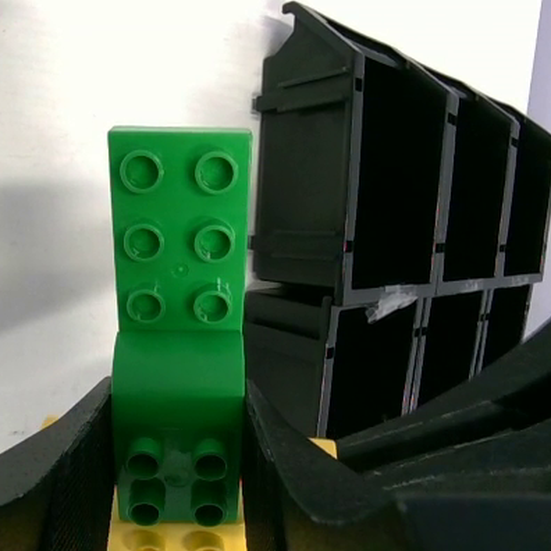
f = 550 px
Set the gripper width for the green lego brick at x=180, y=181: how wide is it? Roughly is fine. 3cm
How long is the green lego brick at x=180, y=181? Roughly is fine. 5cm
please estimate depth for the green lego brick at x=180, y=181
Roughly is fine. 12cm
